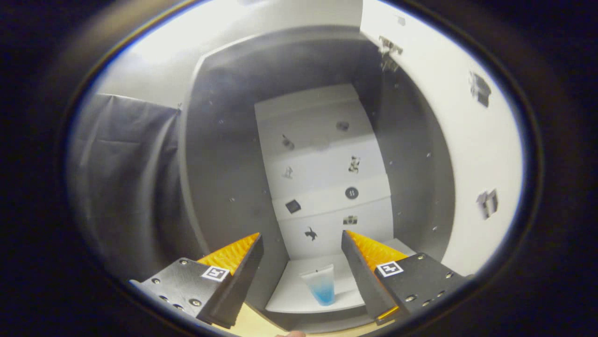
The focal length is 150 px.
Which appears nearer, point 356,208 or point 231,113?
point 231,113

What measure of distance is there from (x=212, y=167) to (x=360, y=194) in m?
0.39

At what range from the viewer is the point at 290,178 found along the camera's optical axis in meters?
0.45

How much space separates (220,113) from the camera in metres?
0.26

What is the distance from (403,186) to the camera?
0.33m

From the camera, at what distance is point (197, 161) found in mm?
182

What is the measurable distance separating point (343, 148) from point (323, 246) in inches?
13.89

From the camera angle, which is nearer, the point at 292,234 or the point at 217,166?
the point at 217,166

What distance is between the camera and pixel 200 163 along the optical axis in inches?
7.39

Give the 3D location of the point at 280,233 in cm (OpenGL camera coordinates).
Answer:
(-6.9, -20.1, -42.4)

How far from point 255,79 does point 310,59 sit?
5.96 inches

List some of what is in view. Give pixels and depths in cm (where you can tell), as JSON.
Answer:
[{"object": "small tube", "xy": [321, 284]}, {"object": "black cloth", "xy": [126, 187]}, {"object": "white back panel", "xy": [322, 178], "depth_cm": 44.7}, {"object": "white cabinet", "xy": [327, 60], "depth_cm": 27.9}]

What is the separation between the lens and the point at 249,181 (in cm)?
33.5

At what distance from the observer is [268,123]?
1.563 feet

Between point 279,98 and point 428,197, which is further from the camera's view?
point 279,98

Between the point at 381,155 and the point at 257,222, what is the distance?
0.41m

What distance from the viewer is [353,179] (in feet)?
1.44

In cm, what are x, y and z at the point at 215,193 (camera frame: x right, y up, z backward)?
(-13.5, -3.3, -20.8)
